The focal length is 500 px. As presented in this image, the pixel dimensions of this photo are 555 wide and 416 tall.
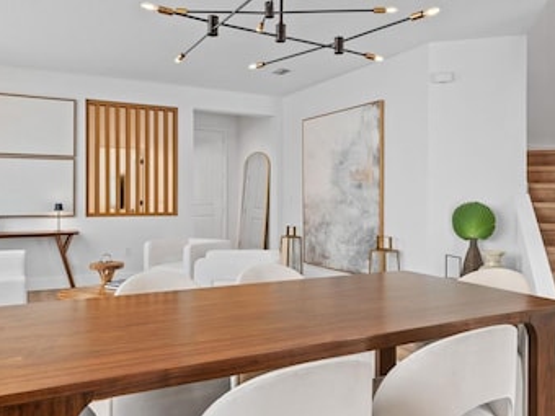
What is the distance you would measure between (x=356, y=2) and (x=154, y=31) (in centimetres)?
192

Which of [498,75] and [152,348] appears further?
[498,75]

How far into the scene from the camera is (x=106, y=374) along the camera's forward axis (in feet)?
3.64

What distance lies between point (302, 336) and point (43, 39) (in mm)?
4692

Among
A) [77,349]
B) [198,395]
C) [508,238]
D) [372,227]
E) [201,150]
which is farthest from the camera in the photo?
[201,150]

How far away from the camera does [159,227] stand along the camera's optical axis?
6.92 meters

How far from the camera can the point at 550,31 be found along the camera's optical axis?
6.28 m

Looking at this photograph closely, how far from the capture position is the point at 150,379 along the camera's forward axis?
1.14 meters

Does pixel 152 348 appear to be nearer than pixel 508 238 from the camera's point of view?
Yes

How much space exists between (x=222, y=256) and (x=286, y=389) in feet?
12.6

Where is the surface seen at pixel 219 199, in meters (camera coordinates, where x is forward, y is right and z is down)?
(8.67, -1.01, -0.14)

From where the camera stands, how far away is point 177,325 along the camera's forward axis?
1.57 meters

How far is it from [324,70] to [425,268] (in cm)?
272

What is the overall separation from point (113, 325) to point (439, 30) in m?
4.15

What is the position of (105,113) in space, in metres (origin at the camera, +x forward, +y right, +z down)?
(6.50, -2.24, -1.23)

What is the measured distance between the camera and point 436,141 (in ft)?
16.3

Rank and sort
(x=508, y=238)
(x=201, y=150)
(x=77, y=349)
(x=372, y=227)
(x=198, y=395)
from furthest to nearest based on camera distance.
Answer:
1. (x=201, y=150)
2. (x=372, y=227)
3. (x=508, y=238)
4. (x=198, y=395)
5. (x=77, y=349)

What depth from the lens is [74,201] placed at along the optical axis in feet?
20.8

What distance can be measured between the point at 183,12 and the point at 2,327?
195cm

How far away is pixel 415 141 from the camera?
5.21 metres

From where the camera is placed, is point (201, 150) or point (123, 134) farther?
point (201, 150)

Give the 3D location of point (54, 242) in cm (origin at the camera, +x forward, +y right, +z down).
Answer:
(631, -281, 43)

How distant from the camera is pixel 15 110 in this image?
5975 mm
